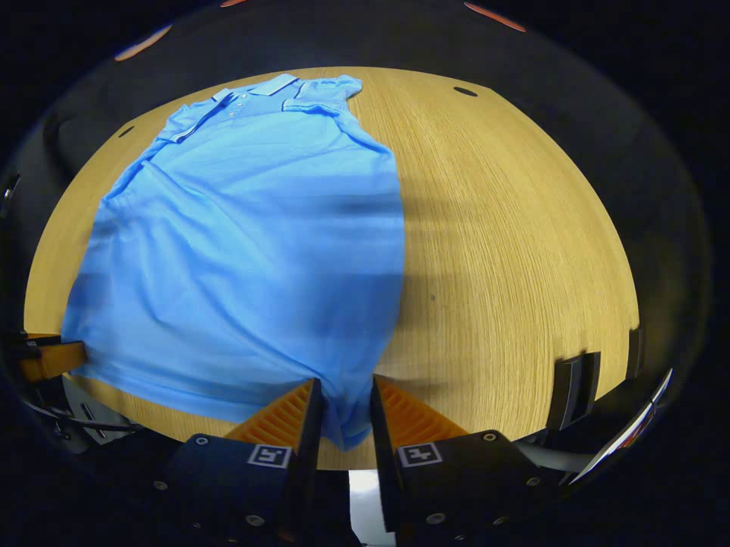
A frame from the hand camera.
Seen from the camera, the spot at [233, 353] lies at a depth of 12.7 centimetres.
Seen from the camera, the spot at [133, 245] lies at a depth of 14.4 centimetres.
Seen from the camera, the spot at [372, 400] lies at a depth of 12.1 centimetres.
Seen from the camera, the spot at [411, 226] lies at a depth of 17.6 centimetres.
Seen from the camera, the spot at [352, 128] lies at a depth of 20.8 centimetres.
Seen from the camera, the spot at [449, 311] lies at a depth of 15.3 centimetres.
